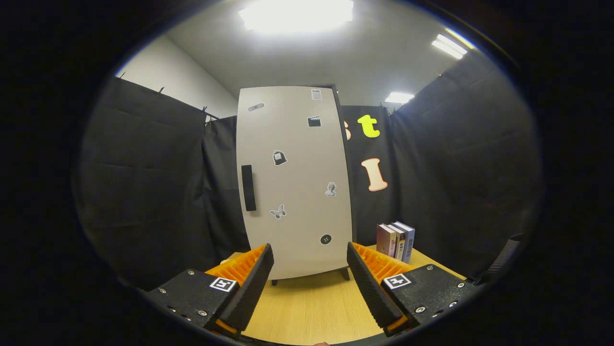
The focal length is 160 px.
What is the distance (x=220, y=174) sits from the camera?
1.048 metres

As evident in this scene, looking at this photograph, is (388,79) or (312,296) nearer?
(312,296)

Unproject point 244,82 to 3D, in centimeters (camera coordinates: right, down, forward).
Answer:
(-95.6, -162.3, 171.4)

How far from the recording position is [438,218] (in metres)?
0.763

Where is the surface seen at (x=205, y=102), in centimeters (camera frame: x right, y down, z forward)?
(-119.9, -101.0, 128.0)

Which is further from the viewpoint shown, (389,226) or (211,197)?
(211,197)

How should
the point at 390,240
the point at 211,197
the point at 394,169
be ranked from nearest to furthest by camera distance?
the point at 390,240
the point at 211,197
the point at 394,169

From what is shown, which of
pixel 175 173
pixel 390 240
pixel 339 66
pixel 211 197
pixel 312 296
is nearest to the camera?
pixel 312 296

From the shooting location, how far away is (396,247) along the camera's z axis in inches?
21.81

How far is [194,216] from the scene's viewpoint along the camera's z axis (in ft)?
2.750

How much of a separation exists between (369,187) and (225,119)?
4.830ft

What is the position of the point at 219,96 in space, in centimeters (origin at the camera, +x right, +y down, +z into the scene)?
(-123.4, -128.6, 159.0)

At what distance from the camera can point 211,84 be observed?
134.5 cm

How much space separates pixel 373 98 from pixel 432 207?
2562mm

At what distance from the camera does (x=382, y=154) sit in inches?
51.06

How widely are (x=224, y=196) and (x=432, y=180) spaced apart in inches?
58.45

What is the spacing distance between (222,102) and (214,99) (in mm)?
189

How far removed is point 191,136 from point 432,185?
1868mm

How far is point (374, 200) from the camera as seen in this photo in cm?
122.2

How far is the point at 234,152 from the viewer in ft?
3.701

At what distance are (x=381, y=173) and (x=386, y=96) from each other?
7.328ft

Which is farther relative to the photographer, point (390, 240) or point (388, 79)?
point (388, 79)

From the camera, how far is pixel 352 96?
2412 millimetres
